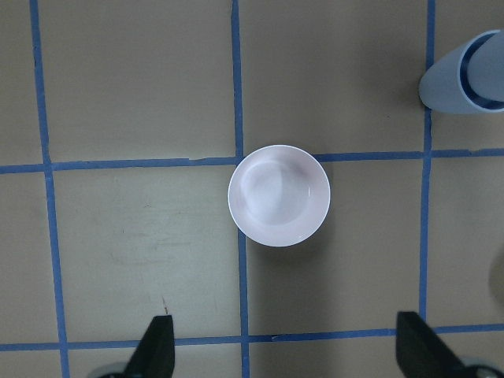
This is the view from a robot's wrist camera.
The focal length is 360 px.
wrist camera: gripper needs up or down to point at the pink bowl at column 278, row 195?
up
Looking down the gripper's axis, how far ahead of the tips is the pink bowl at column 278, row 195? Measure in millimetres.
309 millimeters
